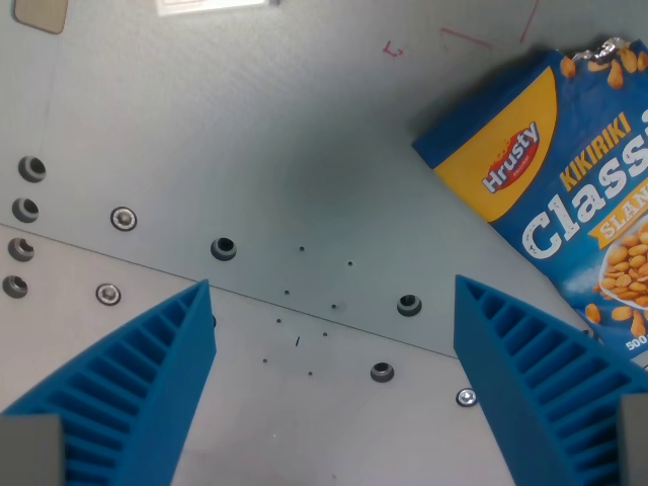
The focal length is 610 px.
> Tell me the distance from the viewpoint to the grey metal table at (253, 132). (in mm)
393 millimeters from the camera.
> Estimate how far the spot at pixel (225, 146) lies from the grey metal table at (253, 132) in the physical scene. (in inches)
~0.8 inches
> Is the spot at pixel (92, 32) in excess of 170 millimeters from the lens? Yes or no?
yes
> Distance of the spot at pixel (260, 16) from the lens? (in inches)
The camera is 14.3 inches from the spot at pixel (260, 16).
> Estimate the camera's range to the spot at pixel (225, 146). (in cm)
About 39.7 centimeters from the camera.
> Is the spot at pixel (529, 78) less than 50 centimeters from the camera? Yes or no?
yes
